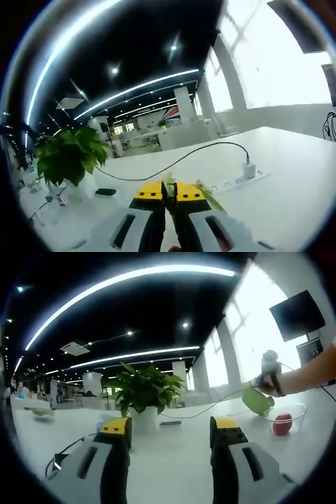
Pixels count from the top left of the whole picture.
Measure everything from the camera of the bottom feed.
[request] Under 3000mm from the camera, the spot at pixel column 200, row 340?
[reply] no
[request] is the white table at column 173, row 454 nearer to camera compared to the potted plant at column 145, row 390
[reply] yes
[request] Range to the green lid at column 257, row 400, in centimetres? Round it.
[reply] 36cm
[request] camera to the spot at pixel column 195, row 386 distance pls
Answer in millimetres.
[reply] 6112mm
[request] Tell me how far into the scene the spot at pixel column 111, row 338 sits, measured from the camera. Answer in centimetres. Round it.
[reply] 326cm
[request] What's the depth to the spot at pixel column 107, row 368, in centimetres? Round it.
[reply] 514cm
